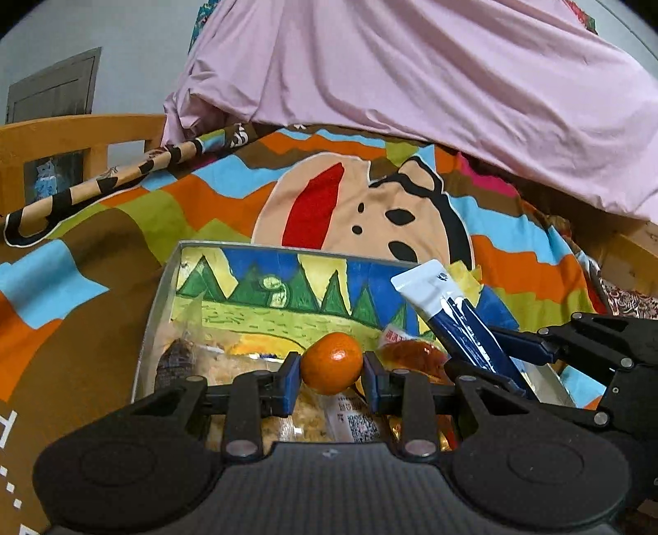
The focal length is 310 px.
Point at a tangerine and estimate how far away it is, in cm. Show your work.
Pixel: (331, 362)
Edge pixels: (304, 383), (360, 345)
Span in the image = √((360 − 304)² + (383 − 345)²) = 68 px
Actual span ≈ 3.3 cm
Depth = focal length × actual span / span in the image = 310 × 3.3 / 68 = 15.0 cm
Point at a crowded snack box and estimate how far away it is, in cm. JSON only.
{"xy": [165, 288], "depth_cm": 22.2}
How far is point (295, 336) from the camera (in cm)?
25.9
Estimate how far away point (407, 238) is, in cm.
42.1
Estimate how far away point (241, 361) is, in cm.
16.7
